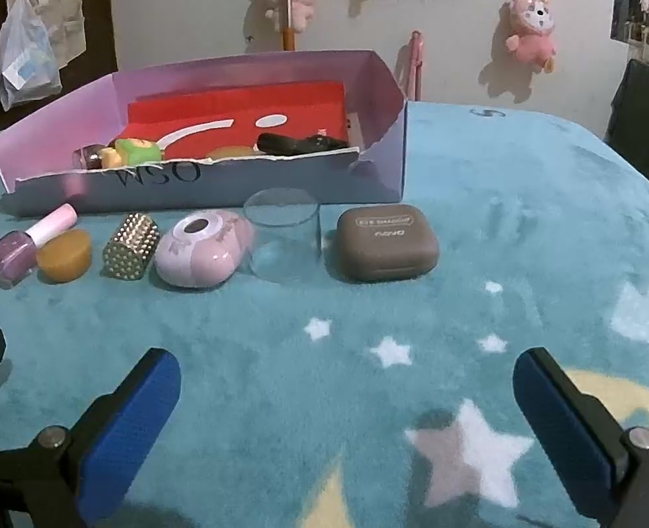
**Distance of the purple nail polish bottle seen at 14,249 from the lens?
(A) 2.8 cm
(B) 5.4 cm
(C) 10.4 cm
(D) 20.2 cm**
D

**what is distance of the lilac oval case seen at 202,247 to the camera
(A) 18.9 cm
(B) 35.1 cm
(C) 65.4 cm
(D) 10.1 cm**
A

**Please tell me the depth of the orange round lid seen at 63,255 as seen from the camera.
(A) 20.0 cm
(B) 42.6 cm
(C) 9.4 cm
(D) 90.5 cm**
A

**How far is the studded gold cylinder seen at 132,247 from the purple box seen at 384,173?
(A) 28.2 cm
(B) 15.3 cm
(C) 8.3 cm**
B

**In this image, which is closer: point 91,410 or the brown eyeshadow case seen at 386,243?
(A) the brown eyeshadow case seen at 386,243
(B) point 91,410**
B

**which one is more distant the purple box seen at 384,173 or the studded gold cylinder seen at 132,247
(A) the studded gold cylinder
(B) the purple box**
B

